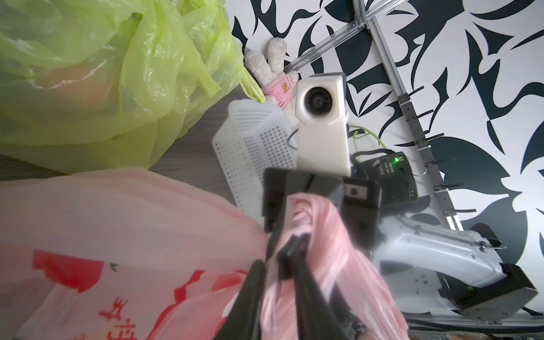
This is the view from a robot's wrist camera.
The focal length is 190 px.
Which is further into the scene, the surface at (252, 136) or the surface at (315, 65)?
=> The surface at (315, 65).
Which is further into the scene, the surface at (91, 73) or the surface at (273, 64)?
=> The surface at (273, 64).
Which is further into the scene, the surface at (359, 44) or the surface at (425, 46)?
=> The surface at (359, 44).
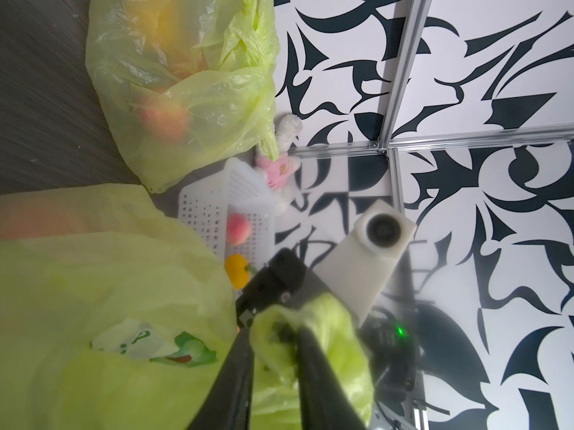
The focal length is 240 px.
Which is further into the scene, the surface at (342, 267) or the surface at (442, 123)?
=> The surface at (442, 123).
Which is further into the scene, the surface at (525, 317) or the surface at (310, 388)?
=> The surface at (525, 317).
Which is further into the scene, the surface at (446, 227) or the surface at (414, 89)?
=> The surface at (446, 227).
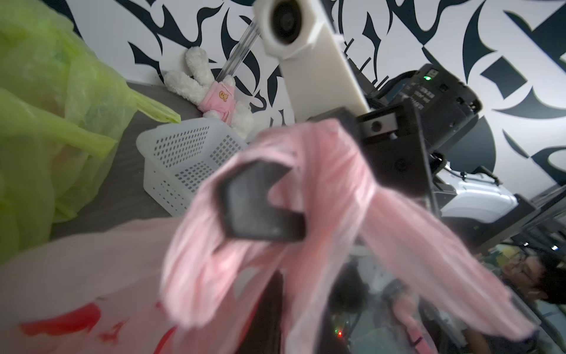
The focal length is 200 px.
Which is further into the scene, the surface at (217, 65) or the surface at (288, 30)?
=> The surface at (217, 65).
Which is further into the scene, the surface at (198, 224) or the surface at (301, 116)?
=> The surface at (301, 116).
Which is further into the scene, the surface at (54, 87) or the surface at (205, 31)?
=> The surface at (205, 31).
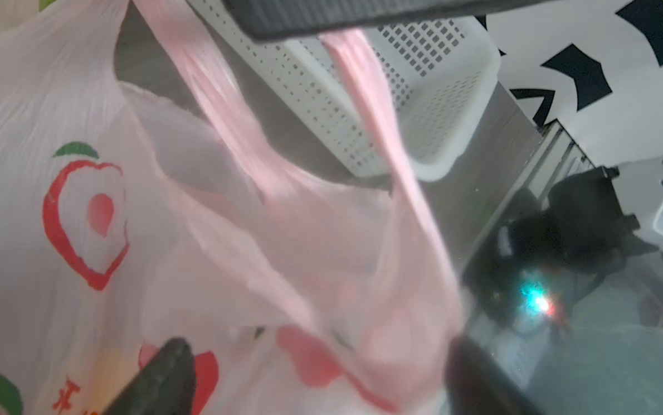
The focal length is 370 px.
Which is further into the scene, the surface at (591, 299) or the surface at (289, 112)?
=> The surface at (591, 299).
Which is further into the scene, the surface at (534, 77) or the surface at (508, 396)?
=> The surface at (534, 77).
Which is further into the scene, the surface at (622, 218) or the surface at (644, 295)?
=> The surface at (644, 295).
